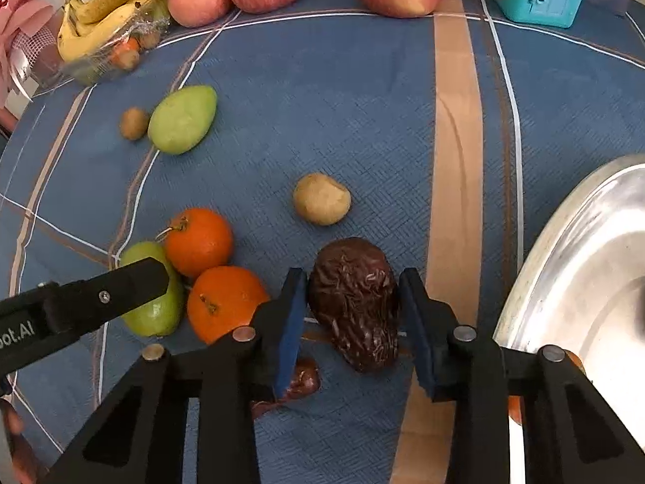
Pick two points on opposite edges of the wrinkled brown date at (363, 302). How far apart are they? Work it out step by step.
Real size ≈ 3.2 cm
Edges: (316, 317), (396, 292)
Size in the image = sqrt((396 - 316)^2 + (317 - 292)^2) = 84 px
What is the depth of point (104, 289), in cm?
8.6
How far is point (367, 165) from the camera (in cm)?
15.6
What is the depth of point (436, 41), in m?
0.18
